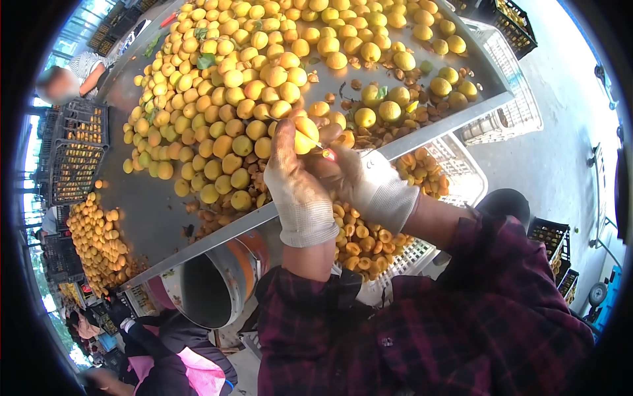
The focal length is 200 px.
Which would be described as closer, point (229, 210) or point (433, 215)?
point (433, 215)

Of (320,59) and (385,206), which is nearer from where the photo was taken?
(385,206)

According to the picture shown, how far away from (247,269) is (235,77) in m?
0.530

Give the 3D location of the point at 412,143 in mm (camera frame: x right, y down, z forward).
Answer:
(146, -85, 303)

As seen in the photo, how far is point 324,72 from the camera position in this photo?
0.377m

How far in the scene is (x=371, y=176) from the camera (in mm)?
226

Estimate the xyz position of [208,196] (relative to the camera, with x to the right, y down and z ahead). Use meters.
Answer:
(-0.237, 0.002, 0.371)

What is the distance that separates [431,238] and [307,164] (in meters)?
0.183

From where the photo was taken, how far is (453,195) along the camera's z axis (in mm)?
617

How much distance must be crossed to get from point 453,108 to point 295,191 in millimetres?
355

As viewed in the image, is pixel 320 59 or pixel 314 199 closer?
pixel 314 199

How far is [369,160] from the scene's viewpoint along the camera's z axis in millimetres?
228

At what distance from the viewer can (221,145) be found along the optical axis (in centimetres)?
36.3

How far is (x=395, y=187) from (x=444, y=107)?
9.54 inches

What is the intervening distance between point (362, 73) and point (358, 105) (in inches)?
3.94

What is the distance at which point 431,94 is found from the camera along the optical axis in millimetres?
340

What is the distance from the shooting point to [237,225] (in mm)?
341

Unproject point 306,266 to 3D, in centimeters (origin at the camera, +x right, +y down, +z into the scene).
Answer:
(-1.9, 8.0, 21.5)

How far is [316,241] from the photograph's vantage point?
8.16 inches

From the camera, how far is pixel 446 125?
0.296 m

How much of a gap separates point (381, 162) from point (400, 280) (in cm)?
32.8
